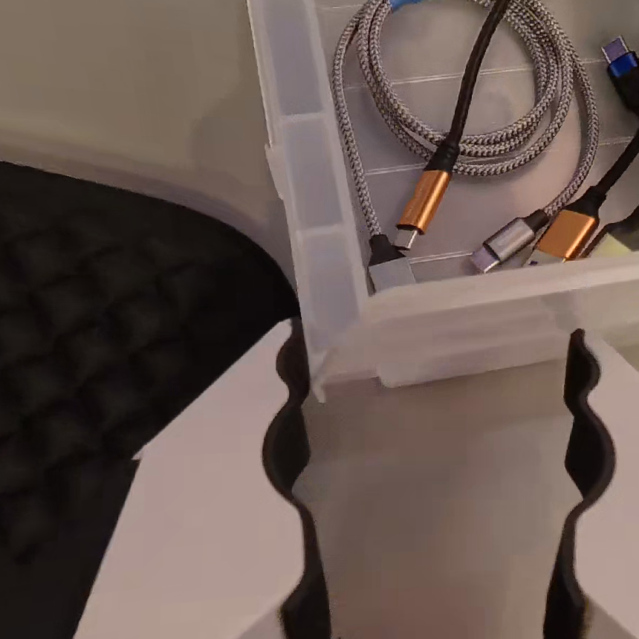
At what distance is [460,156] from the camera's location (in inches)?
8.04

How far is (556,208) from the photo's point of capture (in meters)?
0.197

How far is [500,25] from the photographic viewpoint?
0.743ft

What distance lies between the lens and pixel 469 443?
0.178 metres

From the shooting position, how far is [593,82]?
21.6cm

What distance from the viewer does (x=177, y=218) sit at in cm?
19.5

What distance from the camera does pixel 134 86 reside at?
23.3 cm

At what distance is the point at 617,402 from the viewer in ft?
0.313
